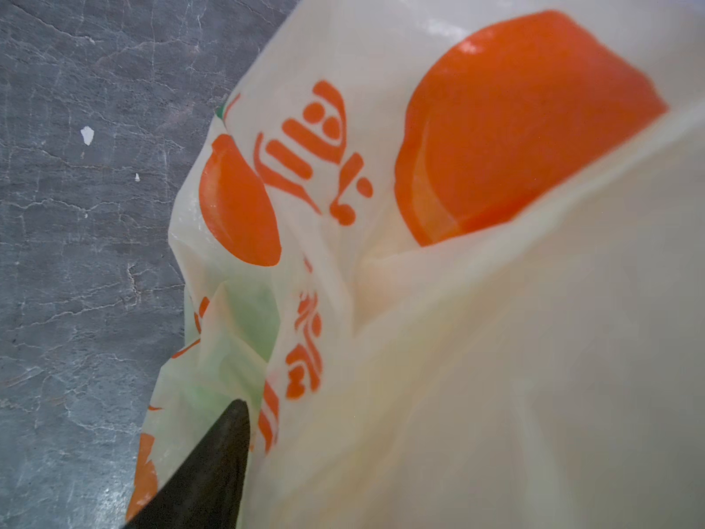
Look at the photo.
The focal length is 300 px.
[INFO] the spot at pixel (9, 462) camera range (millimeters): 127
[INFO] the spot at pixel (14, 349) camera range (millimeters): 132
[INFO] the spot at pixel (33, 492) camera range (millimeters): 129
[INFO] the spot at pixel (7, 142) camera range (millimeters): 138
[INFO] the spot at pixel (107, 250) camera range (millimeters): 151
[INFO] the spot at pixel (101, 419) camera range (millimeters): 142
